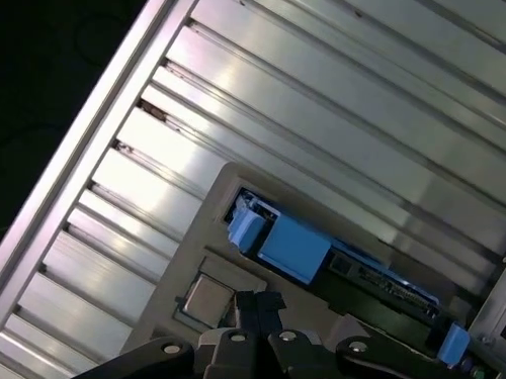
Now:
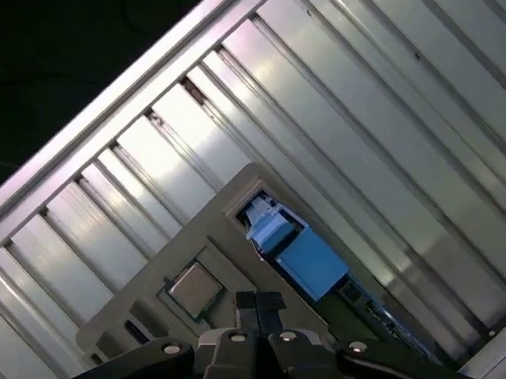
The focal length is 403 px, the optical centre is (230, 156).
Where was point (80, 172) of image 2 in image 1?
[66, 219]
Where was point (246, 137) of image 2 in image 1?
[216, 140]
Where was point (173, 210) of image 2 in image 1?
[166, 231]
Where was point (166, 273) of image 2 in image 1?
[176, 292]
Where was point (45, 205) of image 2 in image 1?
[41, 261]
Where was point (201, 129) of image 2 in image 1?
[171, 145]
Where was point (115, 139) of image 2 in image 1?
[91, 178]
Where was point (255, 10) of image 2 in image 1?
[189, 15]
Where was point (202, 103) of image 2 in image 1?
[165, 119]
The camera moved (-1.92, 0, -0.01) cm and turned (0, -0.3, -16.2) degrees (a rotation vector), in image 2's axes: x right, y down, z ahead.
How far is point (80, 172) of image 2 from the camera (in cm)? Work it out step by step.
Same point in image 1: (66, 219)
Lens distortion: small
With the camera's turn undone = (66, 219) rotated by (0, 0.3, 16.2) degrees = (57, 171)
Shift in x = 57 - 80 = -23 px
Pixels from centre = 57 - 230 = -173 px
Depth = (focal length * move right - pixels from centre * move ahead) / shift = (403 * (-1.92) - (-173) * (-0.01)) / (-23) = (-773.76 - 1.73) / (-23) = -775.49 / (-23) = 33.7 cm
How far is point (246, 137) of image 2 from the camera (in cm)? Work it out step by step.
Same point in image 1: (216, 140)
Lens distortion: small
With the camera's turn undone = (216, 140) rotated by (0, 0.3, 16.2) degrees = (223, 137)
Shift in x = 223 - 246 = -23 px
Pixels from centre = 223 - 230 = -7 px
Depth = (focal length * move right - pixels from centre * move ahead) / shift = (403 * (-1.92) - (-7) * (-0.01)) / (-23) = (-773.76 - 0.07) / (-23) = -773.83 / (-23) = 33.6 cm
